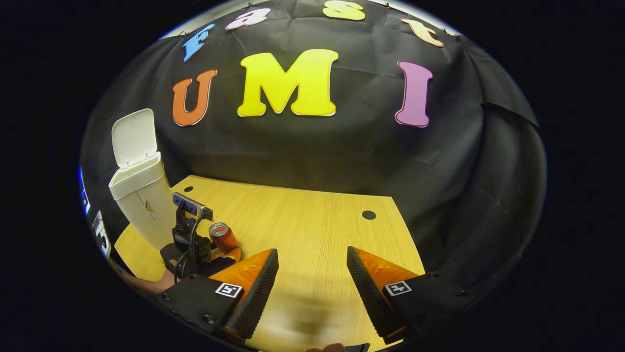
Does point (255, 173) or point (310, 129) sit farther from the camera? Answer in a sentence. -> My answer is point (255, 173).
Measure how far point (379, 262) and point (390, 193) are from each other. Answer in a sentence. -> They're about 61.9cm apart.
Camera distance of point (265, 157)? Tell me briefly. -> Depth: 59.0cm.
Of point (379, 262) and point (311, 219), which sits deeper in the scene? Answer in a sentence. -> The farther one is point (311, 219).
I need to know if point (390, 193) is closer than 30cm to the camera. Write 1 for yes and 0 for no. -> 0
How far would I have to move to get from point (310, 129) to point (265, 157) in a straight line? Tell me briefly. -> roughly 21.7cm
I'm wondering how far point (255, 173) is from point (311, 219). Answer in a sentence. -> It comes to 32.9cm.
